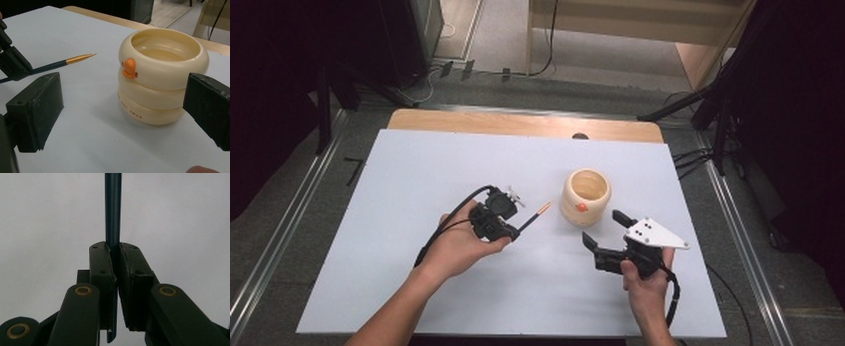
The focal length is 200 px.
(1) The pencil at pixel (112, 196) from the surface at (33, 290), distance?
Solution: The actual distance between the pencil at pixel (112, 196) and the surface at (33, 290) is close to 9.6 centimetres.
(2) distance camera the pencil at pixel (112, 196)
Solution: Looking through the camera, the pencil at pixel (112, 196) is about 8.5 centimetres away.
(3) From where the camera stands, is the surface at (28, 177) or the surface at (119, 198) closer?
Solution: Of the surface at (28, 177) and the surface at (119, 198), the camera is closer to the surface at (119, 198).
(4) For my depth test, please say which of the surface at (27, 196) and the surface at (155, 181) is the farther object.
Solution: In this photo, of the surface at (27, 196) and the surface at (155, 181), the more distant one is the surface at (155, 181).
